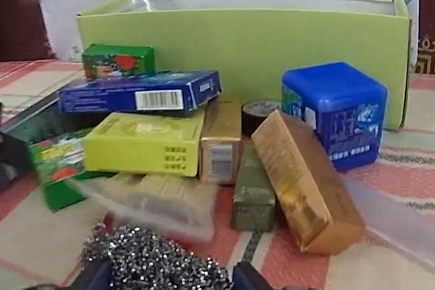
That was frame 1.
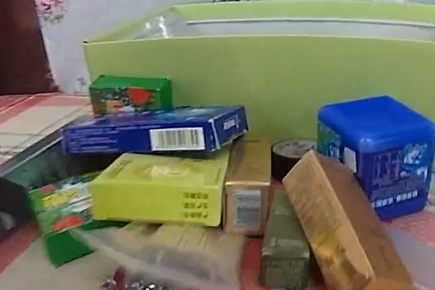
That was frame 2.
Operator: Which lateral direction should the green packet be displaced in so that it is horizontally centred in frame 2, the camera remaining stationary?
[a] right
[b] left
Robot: [a] right
